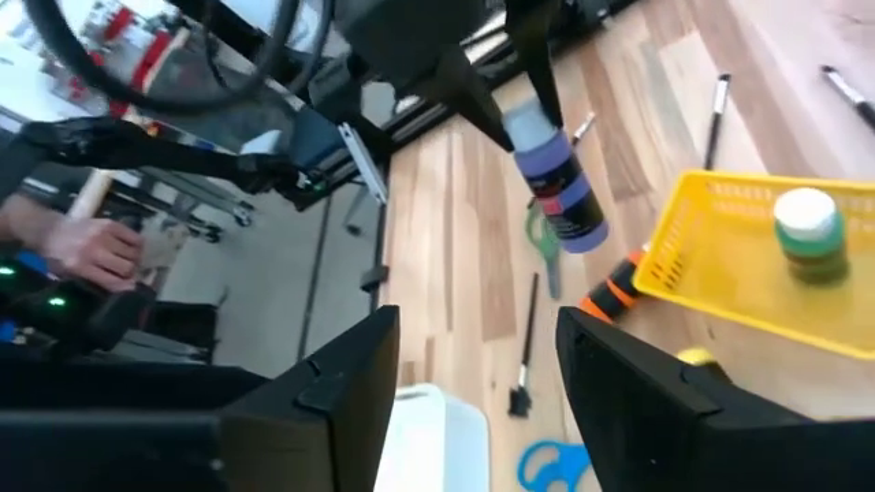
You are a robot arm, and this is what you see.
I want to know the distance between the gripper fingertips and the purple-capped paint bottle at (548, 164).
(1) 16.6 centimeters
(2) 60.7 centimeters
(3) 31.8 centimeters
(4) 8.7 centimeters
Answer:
(1) 16.6 centimeters
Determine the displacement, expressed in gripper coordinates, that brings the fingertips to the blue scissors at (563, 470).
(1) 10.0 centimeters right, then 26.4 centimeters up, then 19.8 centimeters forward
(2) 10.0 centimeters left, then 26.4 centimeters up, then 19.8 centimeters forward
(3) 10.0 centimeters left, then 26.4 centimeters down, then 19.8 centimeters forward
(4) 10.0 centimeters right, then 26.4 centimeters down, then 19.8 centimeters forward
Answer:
(4) 10.0 centimeters right, then 26.4 centimeters down, then 19.8 centimeters forward
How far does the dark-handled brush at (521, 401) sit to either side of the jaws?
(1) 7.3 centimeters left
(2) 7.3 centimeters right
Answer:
(2) 7.3 centimeters right
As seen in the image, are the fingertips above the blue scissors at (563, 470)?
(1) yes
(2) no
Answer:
(1) yes
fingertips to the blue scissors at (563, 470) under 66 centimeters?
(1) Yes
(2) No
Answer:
(1) Yes
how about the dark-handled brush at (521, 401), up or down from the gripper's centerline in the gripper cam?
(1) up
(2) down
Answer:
(2) down
